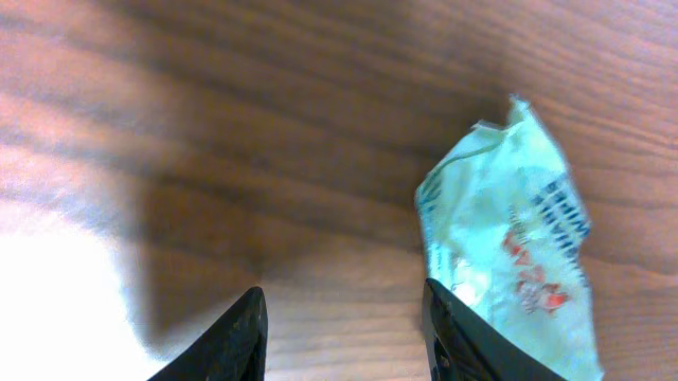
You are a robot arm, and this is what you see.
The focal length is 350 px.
(1) What distance along the pointing axis separates the jaws from the packet in centimetres? No need to be exact. Format: JSON
Solution: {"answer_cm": 3}
(2) Is the packet to the gripper's left or to its right? Format: JSON
Solution: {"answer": "right"}
